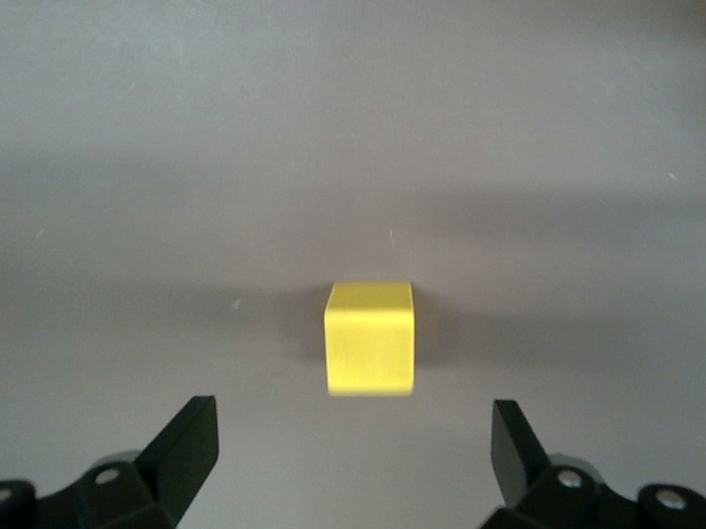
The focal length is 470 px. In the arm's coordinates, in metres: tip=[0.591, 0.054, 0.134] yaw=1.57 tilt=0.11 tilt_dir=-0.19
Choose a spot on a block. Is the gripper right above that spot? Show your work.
Block: pixel (369, 317)
Going straight down, the gripper lands at: (372, 306)
Offset right in the picture ≈ -0.002 m
Offset up in the picture ≈ -0.004 m
Picture right, in the arm's axes = (cos(yaw), sin(yaw)) = (cos(1.57), sin(1.57)) = (0.001, 1.000)
Picture up, in the arm's axes = (-sin(yaw), cos(yaw)) = (-1.000, 0.001)
Move = offset right · picture right + offset up · picture up = -0.002 · (0.001, 1.000) + (-0.004) · (-1.000, 0.001) = (0.004, -0.002) m
New position = tip + move = (0.591, 0.054) + (0.004, -0.002) = (0.595, 0.052) m
Length of the move = √(0.004² + (-0.002)²) = 0.004 m
Lined up (within 0.02 m)? 0.004 < 0.02, so yes
